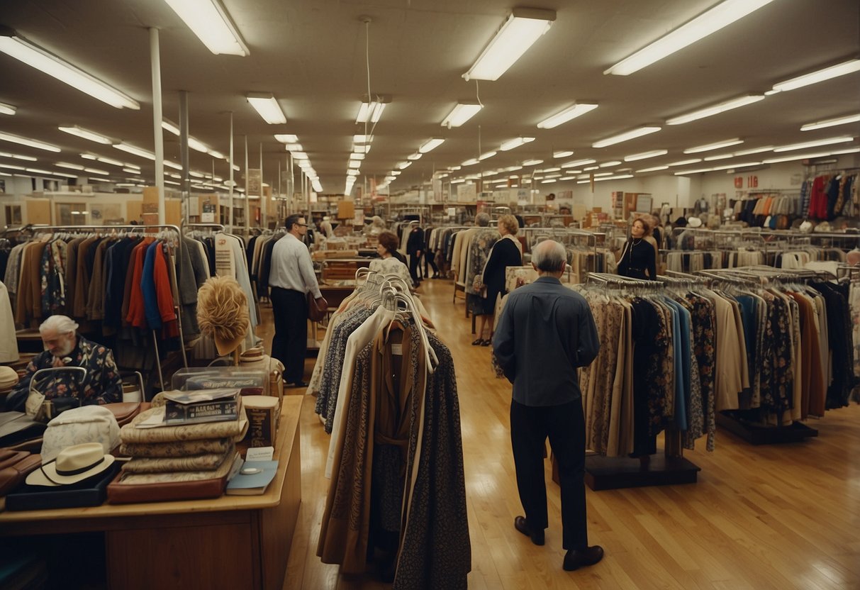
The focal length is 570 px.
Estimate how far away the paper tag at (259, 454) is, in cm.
252.1
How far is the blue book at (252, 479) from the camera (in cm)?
229.5
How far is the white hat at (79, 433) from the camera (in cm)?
232.8
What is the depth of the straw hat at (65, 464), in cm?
214.5
